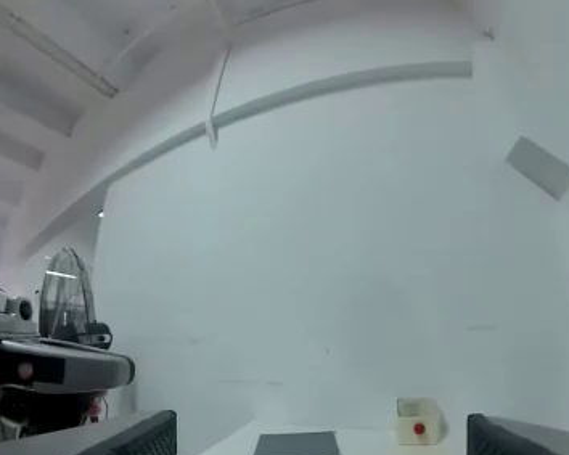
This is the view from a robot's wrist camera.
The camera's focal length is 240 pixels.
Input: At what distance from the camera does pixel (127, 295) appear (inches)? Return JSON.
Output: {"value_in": 49.7}
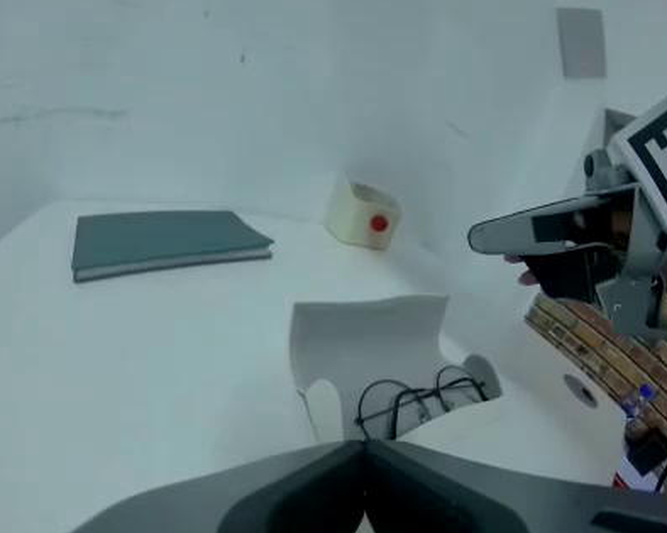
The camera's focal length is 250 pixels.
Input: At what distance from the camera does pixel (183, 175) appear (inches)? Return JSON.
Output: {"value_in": 16.7}
